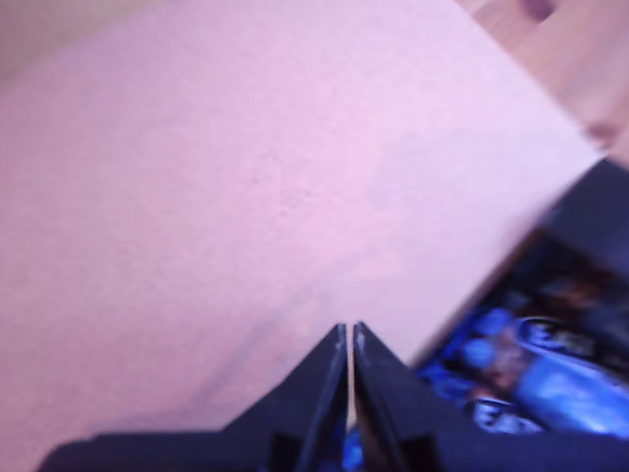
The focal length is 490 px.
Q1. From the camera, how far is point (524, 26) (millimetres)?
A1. About 361 millimeters.

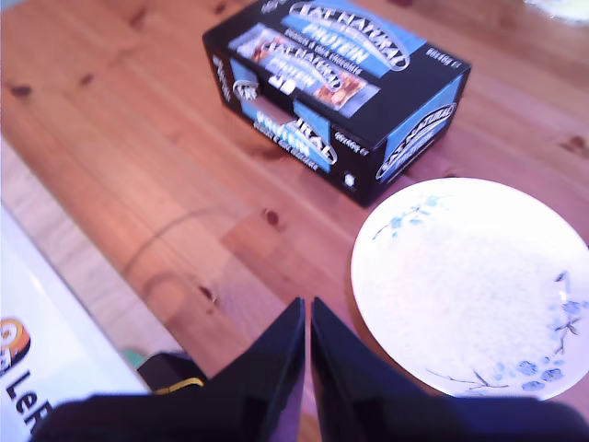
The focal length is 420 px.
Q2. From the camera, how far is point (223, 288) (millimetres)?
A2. About 379 millimeters.

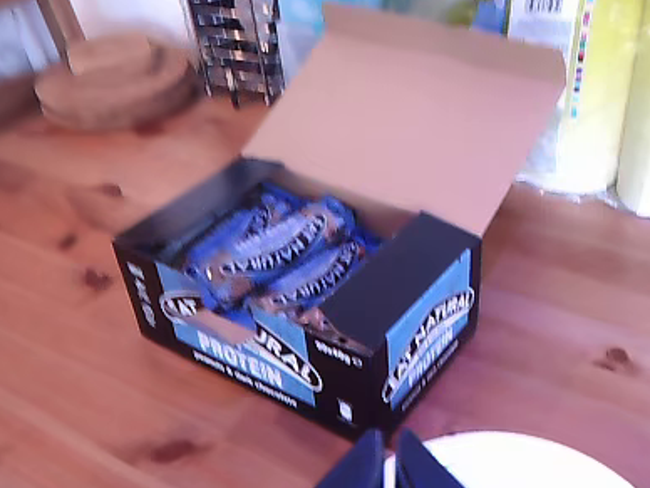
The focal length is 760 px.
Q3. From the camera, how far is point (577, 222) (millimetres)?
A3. About 676 millimeters.

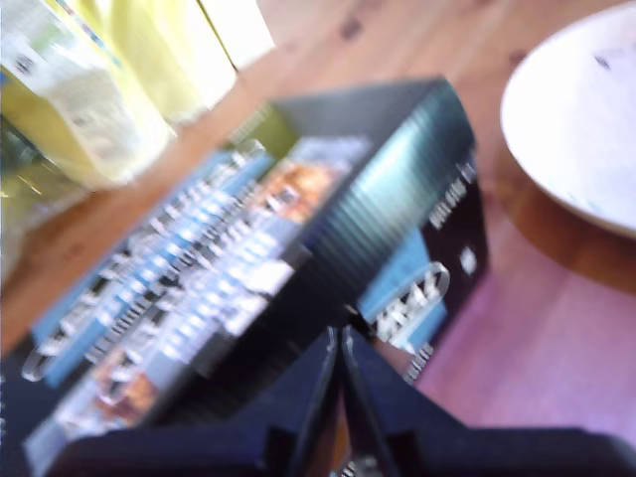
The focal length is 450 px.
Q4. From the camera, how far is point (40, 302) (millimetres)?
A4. About 386 millimeters.

